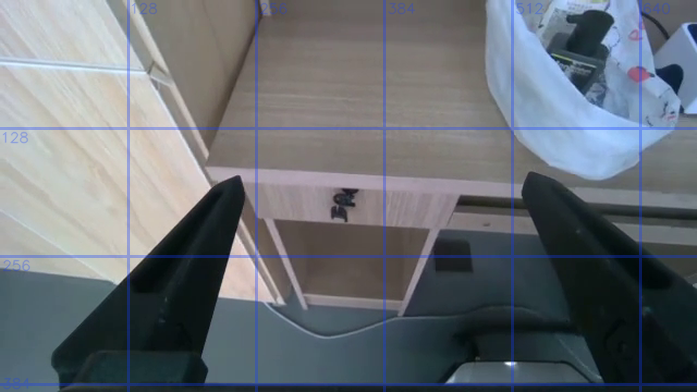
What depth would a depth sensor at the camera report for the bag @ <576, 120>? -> Its depth is about 0.350 m.
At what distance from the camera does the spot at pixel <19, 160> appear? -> It's about 0.514 m away.
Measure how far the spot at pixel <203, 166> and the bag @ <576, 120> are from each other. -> They're about 0.434 m apart.
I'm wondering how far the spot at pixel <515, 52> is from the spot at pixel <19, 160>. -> Around 0.668 m, point to point.
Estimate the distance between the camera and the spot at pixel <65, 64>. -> About 0.356 m.
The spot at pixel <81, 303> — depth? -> I'd say 1.070 m.
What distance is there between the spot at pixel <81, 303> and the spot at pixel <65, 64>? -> Just about 0.971 m.
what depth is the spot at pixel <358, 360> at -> Roughly 0.970 m from the viewpoint.
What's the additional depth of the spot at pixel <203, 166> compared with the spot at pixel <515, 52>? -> 0.082 m, approximately.
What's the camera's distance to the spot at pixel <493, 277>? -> 1.089 m or so.
